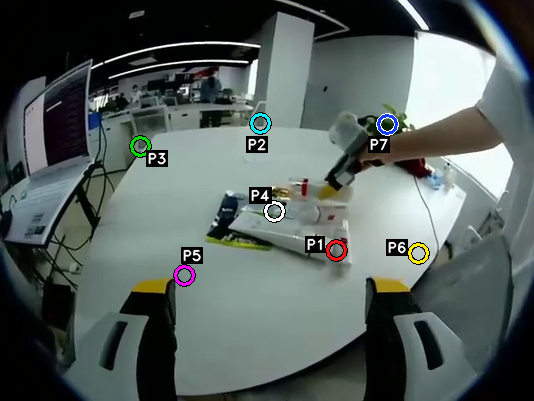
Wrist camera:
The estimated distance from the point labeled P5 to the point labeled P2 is 2910 mm.
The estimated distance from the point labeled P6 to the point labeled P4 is 381 mm.
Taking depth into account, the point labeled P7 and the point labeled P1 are 945 mm apart.
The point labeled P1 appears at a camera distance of 282 mm.
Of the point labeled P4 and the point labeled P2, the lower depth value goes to the point labeled P4.
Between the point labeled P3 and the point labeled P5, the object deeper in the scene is the point labeled P3.
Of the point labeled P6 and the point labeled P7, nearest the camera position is the point labeled P6.
